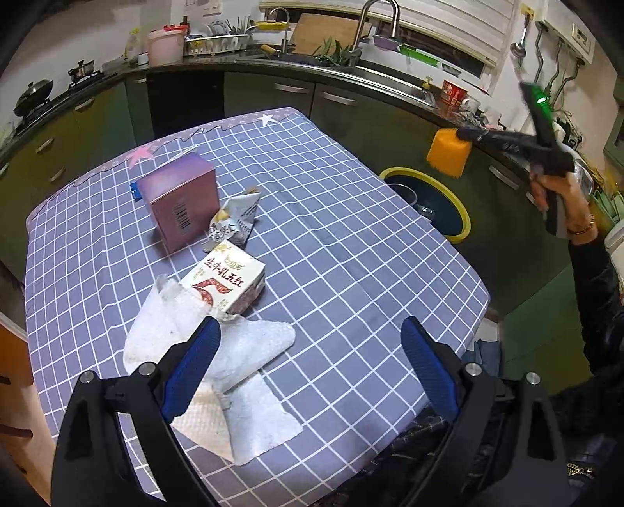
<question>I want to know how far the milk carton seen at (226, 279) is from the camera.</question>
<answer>It's 19.9 centimeters away.</answer>
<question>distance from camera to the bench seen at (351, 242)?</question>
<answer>29.3 centimeters.</answer>
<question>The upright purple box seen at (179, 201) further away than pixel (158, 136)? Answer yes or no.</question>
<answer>No</answer>
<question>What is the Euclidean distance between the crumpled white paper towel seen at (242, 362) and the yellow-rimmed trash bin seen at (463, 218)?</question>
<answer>About 53.3 centimeters, straight-line.</answer>
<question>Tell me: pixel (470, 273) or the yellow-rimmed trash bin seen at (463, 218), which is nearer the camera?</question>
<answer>Pixel (470, 273), by the look of it.</answer>
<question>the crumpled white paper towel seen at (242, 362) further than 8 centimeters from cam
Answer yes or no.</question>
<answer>Yes</answer>
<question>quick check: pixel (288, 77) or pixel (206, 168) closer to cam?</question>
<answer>It looks like pixel (206, 168) is nearer.</answer>
